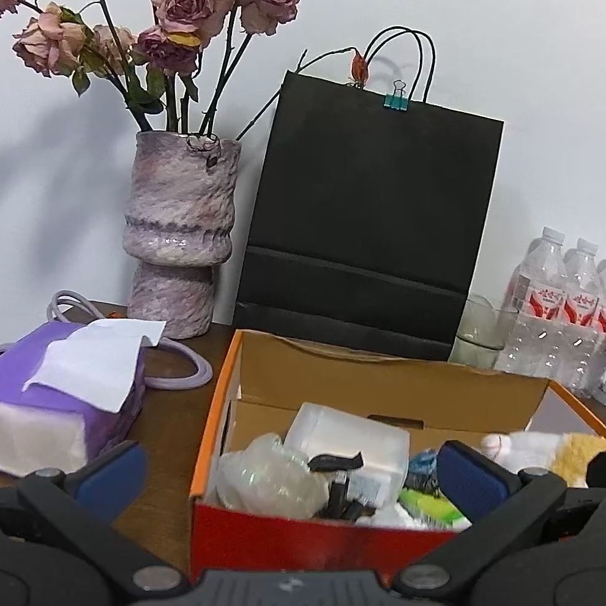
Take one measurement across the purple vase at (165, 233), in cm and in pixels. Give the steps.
Real size ≈ 12.6 cm
Endpoints: (124, 230), (230, 240)
Size in the image = √((230 − 124)² + (240 − 230)²) = 106 px
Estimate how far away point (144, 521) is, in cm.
26.3
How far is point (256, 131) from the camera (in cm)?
55.1
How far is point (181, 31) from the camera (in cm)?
33.5
